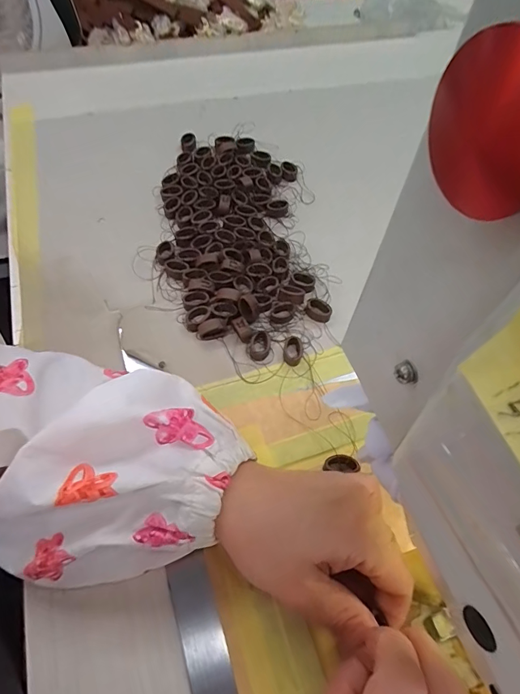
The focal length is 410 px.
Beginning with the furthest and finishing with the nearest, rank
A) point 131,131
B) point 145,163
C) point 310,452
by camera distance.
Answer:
point 145,163, point 131,131, point 310,452

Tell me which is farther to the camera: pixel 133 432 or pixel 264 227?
pixel 264 227

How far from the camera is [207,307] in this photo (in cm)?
32.2

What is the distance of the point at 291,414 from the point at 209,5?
826 millimetres

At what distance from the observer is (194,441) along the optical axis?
8.09 inches

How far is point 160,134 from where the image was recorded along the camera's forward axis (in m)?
0.543

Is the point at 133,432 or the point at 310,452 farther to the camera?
the point at 310,452

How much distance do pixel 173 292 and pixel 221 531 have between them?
19.6 cm

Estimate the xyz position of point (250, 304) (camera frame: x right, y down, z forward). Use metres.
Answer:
(-0.008, -0.032, 0.314)

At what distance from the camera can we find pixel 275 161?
1.406 feet

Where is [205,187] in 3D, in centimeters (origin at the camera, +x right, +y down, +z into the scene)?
(-5.2, -15.2, 39.5)

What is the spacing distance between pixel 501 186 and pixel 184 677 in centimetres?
25.2

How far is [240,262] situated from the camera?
344mm

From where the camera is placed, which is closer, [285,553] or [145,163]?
[285,553]

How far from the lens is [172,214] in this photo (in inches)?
14.85

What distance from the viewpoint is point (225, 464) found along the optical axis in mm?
203

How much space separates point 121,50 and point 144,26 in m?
0.270

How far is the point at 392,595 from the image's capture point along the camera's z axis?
20.1 centimetres

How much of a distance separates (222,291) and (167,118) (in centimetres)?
31.9

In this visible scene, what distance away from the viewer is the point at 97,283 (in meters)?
0.336

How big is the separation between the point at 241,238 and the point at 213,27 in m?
0.580

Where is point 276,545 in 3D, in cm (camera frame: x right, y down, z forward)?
(0.8, 9.2, 19.2)

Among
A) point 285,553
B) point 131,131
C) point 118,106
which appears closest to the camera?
point 285,553
